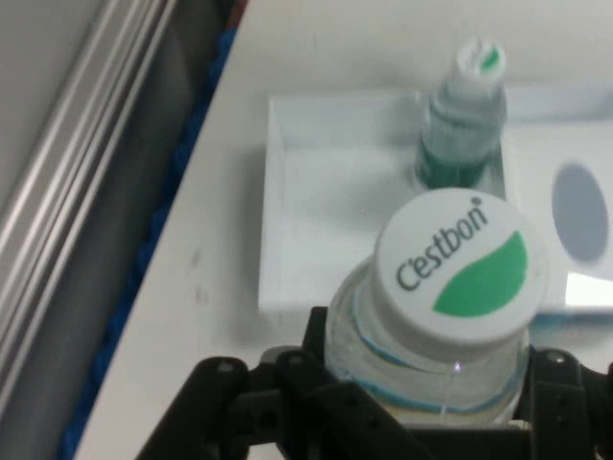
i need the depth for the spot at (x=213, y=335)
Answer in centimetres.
52
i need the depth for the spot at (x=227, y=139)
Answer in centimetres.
60
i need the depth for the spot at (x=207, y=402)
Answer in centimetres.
12
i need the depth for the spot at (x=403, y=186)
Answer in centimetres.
56
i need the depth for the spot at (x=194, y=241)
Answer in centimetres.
56
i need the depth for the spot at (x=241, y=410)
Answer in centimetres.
12
